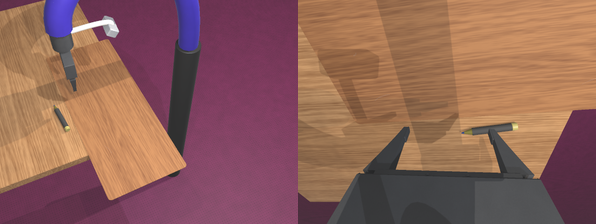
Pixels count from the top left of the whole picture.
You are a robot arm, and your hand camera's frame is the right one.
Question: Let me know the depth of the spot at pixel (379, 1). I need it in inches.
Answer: 7.0 in

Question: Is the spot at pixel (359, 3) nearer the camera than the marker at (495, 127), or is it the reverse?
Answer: the spot at pixel (359, 3)

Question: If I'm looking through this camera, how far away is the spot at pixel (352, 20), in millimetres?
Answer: 189 mm

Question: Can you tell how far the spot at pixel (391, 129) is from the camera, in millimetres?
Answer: 296 mm

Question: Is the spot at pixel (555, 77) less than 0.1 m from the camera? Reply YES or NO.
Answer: NO

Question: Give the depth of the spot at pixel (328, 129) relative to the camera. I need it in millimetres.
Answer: 302 mm

